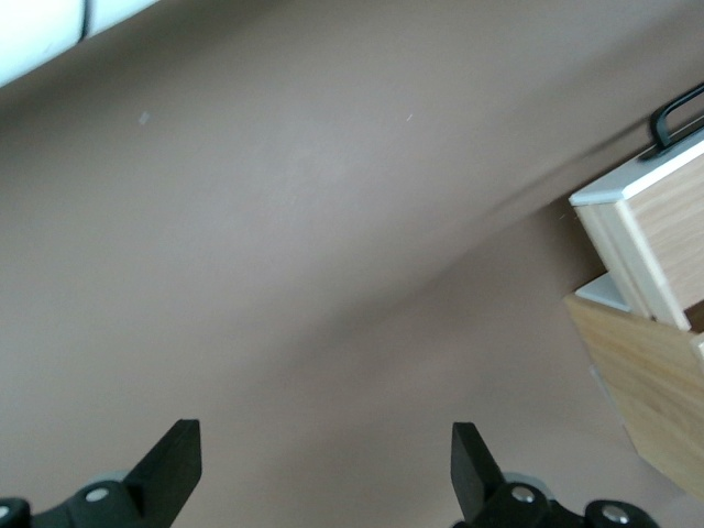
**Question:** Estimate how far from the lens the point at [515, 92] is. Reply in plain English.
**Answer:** The point at [515, 92] appears at a camera distance of 50.2 centimetres.

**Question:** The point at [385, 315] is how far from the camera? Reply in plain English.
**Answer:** The picture puts the point at [385, 315] at a depth of 52.7 centimetres.

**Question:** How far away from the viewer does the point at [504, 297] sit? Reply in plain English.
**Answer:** The point at [504, 297] lies at roughly 53.5 centimetres from the camera.

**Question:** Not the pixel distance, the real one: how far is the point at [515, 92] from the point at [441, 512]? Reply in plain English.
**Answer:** A straight line from the point at [515, 92] to the point at [441, 512] would be 54.3 centimetres long.

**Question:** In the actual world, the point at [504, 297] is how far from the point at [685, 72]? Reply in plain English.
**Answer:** The real-world distance between the point at [504, 297] and the point at [685, 72] is approximately 34.8 centimetres.

